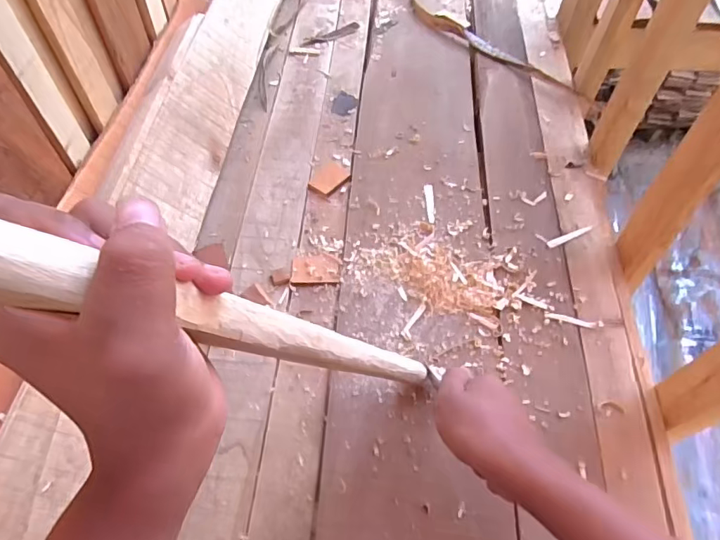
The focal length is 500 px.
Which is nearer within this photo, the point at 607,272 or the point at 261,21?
the point at 607,272

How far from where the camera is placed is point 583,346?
61.6cm

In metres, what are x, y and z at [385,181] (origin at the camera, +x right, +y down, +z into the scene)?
(0.037, -0.134, 0.766)

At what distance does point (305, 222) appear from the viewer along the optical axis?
72.7 centimetres

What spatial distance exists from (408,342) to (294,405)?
15.6 cm

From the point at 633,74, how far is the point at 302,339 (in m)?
0.678

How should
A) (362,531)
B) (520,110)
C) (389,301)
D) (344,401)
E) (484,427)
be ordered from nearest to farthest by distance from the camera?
(484,427) < (362,531) < (344,401) < (389,301) < (520,110)

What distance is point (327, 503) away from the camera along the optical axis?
50.7 cm

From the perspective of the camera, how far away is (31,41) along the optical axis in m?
0.535

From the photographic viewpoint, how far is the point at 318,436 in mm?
549

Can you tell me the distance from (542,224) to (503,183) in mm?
88

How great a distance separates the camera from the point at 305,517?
0.505 meters

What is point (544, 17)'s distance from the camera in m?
1.036

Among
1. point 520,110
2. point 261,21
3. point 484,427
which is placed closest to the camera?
point 484,427

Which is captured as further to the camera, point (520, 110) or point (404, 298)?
point (520, 110)

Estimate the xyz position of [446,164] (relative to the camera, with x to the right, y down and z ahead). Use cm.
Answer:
(13.3, -16.3, 79.1)

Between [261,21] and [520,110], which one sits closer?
[520,110]

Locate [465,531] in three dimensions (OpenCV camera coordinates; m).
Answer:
(0.103, 0.257, 0.502)

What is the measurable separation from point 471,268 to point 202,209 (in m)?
0.383

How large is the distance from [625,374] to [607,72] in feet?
1.718

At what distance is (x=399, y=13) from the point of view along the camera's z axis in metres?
1.031

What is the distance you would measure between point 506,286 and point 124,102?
0.615m

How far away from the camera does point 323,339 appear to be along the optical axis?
0.293m
